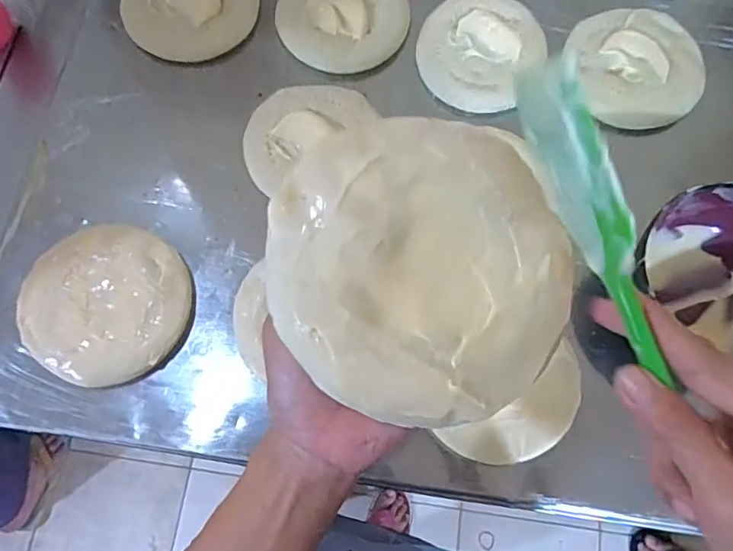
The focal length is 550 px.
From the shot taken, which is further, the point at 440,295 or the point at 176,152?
the point at 176,152

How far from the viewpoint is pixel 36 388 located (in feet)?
1.655

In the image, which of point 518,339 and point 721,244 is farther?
point 721,244

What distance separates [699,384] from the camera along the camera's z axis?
0.226 m

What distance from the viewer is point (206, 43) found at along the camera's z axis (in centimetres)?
62.1

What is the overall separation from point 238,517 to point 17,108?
2.037ft

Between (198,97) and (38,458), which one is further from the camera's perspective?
(38,458)

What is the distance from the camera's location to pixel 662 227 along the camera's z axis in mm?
522

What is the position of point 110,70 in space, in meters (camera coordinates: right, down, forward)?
(-0.281, -0.225, 0.604)

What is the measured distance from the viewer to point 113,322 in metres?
0.503

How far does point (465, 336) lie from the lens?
0.255m

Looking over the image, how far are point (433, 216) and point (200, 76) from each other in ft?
1.540

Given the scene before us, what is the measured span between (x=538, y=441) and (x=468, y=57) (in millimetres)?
410

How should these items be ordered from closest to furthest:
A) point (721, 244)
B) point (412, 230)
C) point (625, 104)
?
point (412, 230), point (721, 244), point (625, 104)

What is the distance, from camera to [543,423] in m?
0.486

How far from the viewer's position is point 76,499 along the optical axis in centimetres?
118.8

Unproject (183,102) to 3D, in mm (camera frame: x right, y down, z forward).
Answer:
(-206, -194, 617)

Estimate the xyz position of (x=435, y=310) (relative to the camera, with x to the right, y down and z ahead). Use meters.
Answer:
(0.032, 0.016, 0.254)

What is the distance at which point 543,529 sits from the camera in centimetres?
115.3

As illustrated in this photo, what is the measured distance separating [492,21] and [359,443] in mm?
525

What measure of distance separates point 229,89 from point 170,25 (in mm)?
91

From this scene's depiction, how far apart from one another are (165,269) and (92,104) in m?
0.211

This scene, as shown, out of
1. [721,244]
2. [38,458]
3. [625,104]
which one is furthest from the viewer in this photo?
[38,458]
